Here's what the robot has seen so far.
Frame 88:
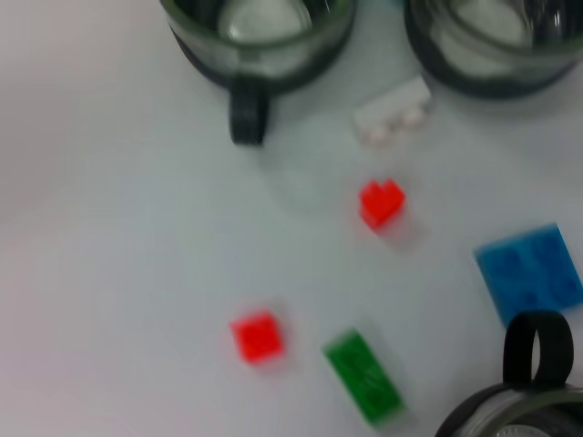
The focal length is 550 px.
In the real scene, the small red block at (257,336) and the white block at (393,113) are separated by 109 millimetres, point to point.
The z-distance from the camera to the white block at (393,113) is 235 millimetres.
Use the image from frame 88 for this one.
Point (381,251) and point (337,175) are 37 millimetres apart.
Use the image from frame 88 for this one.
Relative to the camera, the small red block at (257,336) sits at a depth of 219 millimetres.
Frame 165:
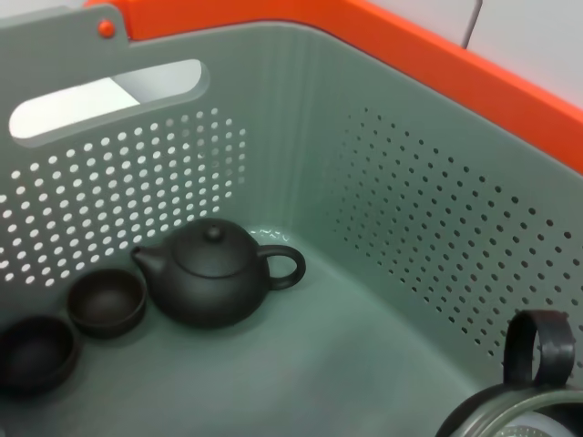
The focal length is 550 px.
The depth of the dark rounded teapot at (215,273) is 348 millimetres.
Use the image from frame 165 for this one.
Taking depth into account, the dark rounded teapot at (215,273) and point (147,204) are 67 millimetres apart.
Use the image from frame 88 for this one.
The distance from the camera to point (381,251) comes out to 225 millimetres.
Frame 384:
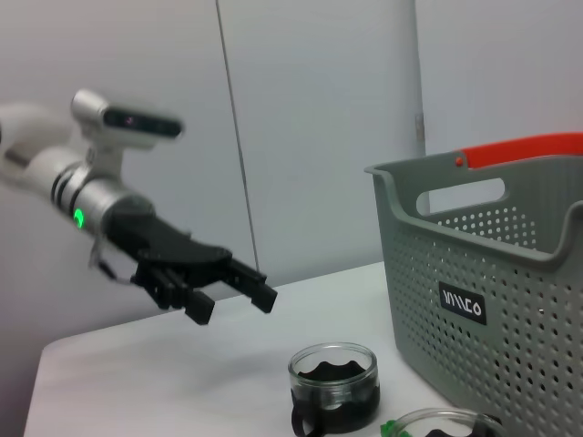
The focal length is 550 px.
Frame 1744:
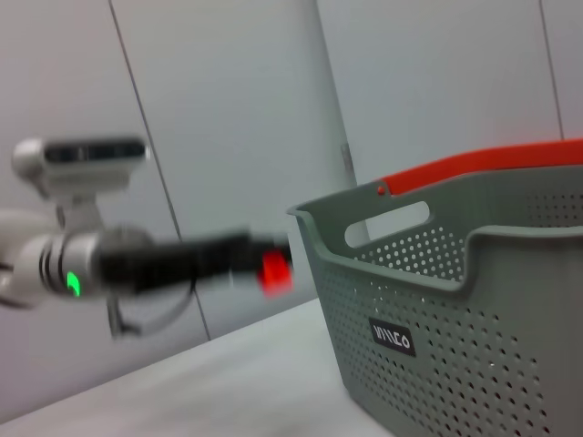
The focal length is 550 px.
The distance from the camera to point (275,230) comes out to 908 millimetres.
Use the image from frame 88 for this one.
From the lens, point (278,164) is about 234 millimetres away.
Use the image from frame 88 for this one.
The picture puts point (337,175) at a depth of 233 millimetres.
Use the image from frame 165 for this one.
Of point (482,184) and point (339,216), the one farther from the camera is point (339,216).
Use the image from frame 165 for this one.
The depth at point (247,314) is 367 millimetres.
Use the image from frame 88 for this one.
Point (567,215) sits 229 millimetres from the camera.
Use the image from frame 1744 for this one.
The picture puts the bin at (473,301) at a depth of 314 millimetres.
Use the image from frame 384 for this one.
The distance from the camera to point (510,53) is 704 millimetres.
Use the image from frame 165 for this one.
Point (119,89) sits 580 millimetres from the camera.
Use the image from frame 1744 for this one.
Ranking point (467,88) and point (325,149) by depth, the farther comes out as point (325,149).
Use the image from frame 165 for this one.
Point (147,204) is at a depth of 366 millimetres.
